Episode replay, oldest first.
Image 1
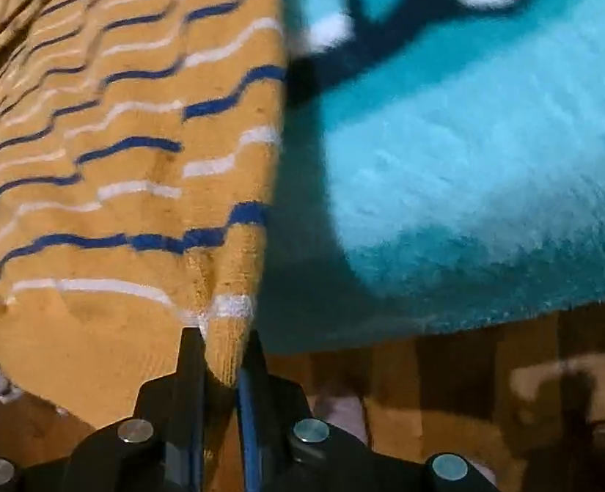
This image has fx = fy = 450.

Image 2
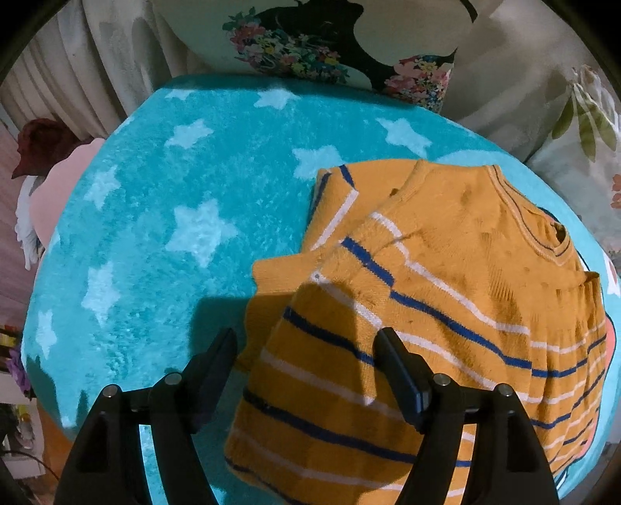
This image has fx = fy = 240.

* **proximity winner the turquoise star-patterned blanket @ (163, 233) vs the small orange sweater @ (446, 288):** small orange sweater
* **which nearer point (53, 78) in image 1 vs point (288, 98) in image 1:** point (288, 98) in image 1
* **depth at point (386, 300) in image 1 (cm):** 16
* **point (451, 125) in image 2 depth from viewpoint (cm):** 22
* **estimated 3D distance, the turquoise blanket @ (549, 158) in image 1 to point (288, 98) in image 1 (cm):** 9
